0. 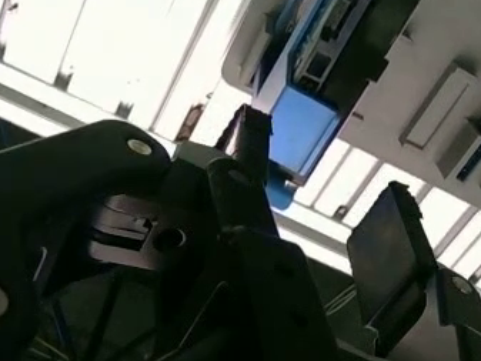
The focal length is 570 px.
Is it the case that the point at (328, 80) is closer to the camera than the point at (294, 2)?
Yes

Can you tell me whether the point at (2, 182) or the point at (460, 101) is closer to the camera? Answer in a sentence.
The point at (2, 182) sits closer.

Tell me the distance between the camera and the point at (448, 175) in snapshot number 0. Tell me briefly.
Maybe 34 centimeters.

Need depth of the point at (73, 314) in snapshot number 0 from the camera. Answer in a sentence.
It's roughly 146 centimeters from the lens.

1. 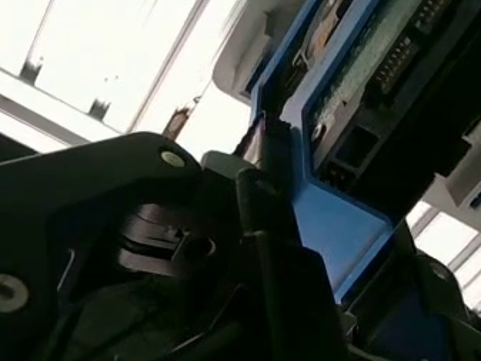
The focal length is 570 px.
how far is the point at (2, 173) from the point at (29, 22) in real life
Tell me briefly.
Estimated: 24 centimeters.

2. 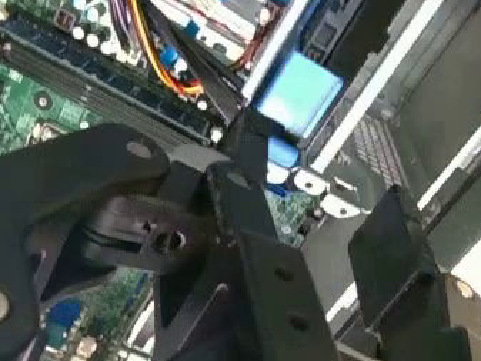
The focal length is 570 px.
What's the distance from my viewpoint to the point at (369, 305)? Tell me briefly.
13 centimeters from the camera.

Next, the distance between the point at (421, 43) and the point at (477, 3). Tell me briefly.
Approximately 4 centimeters.

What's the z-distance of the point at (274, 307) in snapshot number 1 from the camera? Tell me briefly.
8 centimeters from the camera.

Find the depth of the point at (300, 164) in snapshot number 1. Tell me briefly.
Around 13 centimeters.

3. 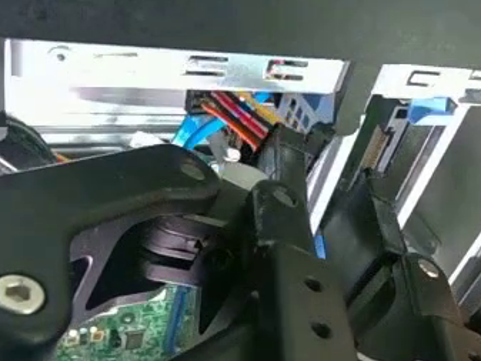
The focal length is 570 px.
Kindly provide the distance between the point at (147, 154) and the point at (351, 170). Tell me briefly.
Estimated: 12 centimeters.

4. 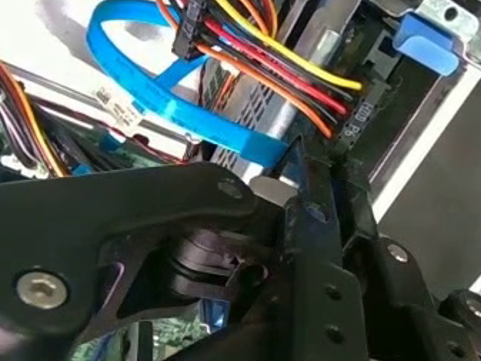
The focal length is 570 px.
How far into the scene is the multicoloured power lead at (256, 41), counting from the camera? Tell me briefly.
15 centimeters, roughly.

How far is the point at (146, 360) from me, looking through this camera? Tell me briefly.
Close to 31 centimeters.

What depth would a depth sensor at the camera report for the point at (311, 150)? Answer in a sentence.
The point at (311, 150) sits about 15 centimeters away.

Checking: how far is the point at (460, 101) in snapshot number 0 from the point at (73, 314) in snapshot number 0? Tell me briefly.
About 132 centimeters apart.

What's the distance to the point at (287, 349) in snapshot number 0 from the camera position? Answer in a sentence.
I'd estimate 7 centimeters.

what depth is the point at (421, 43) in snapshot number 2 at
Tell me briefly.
Around 34 centimeters.

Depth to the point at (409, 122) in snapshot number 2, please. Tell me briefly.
Approximately 34 centimeters.

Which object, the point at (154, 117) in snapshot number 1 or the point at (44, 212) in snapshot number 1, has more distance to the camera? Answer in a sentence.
The point at (154, 117) in snapshot number 1 is the farther one.

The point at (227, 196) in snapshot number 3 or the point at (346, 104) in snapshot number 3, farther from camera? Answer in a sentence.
The point at (346, 104) in snapshot number 3 is deeper.

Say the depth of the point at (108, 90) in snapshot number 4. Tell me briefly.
25 centimeters.

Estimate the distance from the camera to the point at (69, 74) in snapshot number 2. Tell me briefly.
Depth: 36 centimeters.

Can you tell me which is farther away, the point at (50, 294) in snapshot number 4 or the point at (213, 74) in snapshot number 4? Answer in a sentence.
That's the point at (213, 74) in snapshot number 4.

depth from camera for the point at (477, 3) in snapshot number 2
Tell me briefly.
32 centimeters from the camera.

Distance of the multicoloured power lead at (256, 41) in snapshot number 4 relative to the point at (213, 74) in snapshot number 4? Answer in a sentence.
That's roughly 11 centimeters.

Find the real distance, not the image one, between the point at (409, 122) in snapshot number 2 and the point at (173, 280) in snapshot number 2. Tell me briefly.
About 26 centimeters.

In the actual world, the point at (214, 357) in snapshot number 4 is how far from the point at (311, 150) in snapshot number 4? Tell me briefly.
Around 8 centimeters.

